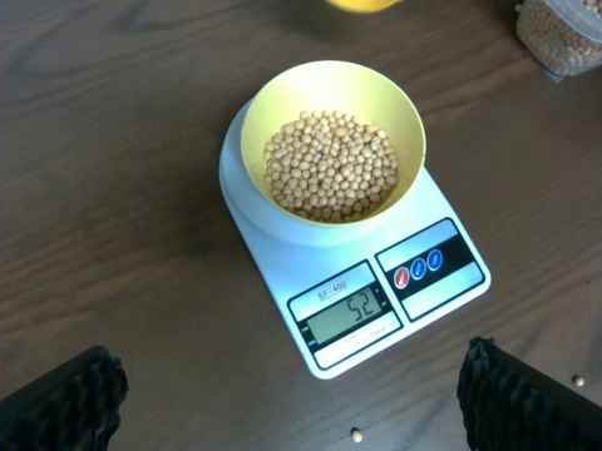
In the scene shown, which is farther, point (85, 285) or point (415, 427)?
point (85, 285)

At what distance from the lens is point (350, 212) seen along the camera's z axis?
0.941ft

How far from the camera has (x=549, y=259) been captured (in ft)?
1.070

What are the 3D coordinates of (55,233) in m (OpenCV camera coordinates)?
(-0.200, 0.007, 0.326)

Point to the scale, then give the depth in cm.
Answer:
(353,318), 29.1 cm

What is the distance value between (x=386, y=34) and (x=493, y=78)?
0.354ft

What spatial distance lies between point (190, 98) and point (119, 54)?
87 mm

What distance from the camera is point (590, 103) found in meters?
0.373

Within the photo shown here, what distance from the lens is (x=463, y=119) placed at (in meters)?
0.365

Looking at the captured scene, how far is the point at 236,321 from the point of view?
0.307 m

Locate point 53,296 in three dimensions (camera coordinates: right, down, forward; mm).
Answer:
(-192, 55, 310)

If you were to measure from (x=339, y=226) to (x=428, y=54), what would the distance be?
234 mm

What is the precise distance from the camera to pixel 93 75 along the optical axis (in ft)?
1.230

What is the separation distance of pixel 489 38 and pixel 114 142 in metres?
0.364

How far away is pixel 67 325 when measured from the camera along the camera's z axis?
30.3 centimetres

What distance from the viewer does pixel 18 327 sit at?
0.301 m

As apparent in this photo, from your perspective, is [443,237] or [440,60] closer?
[443,237]
